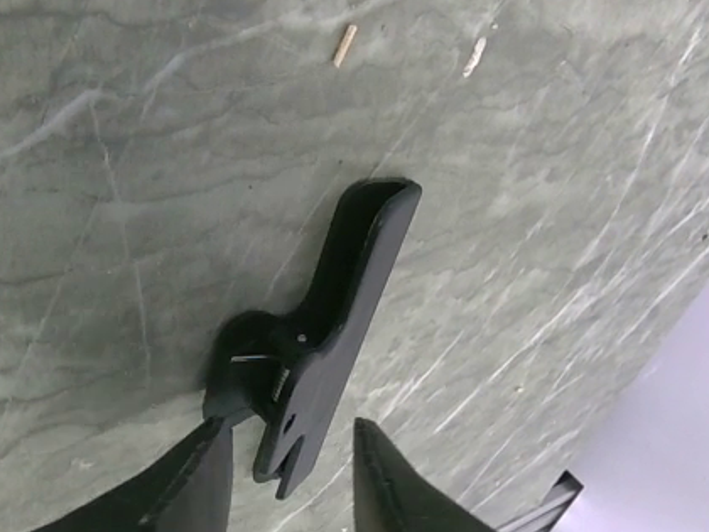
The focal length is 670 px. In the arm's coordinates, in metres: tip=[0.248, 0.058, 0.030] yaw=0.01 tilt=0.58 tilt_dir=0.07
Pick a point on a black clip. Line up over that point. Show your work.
Black clip: pixel (284, 369)
Going straight down, the gripper lands at: (254, 375)
Error right in the image ≈ 0.006 m
Error up in the image ≈ 0.002 m
Image right, in the arm's axes = (cos(yaw), sin(yaw)) = (cos(0.01), sin(0.01)) = (1.000, 0.010)
Image up, in the arm's axes = (-sin(yaw), cos(yaw)) = (-0.010, 1.000)
Move = error right × image right + error up × image up = 0.006 × (1.000, 0.010) + 0.002 × (-0.010, 1.000) = (0.006, 0.002) m
New position = tip + move = (0.248, 0.058) + (0.006, 0.002) = (0.254, 0.060) m
Length of the move = √(0.006² + 0.002²) = 0.006 m
Lined up already (within 0.02 m)? 0.006 < 0.02, so yes
